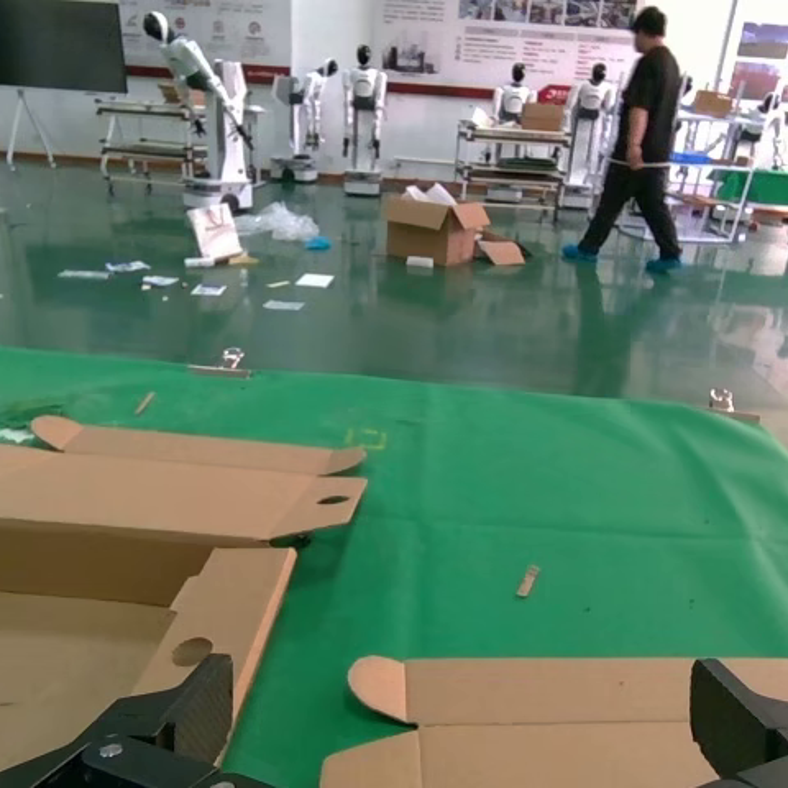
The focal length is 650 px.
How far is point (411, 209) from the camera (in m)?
4.134
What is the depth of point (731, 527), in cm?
53.8
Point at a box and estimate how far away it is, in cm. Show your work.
Position in the image: (437, 230)
Edges: (389, 227), (475, 236)
Size in the image = sqrt((475 - 389)**2 + (236 - 227)**2) = 86 px
Real size ~ 58.0 cm
Distance = focal length * real size / size in the image = 650 * 58.0 / 86 = 438.4 cm
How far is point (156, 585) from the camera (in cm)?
40.9
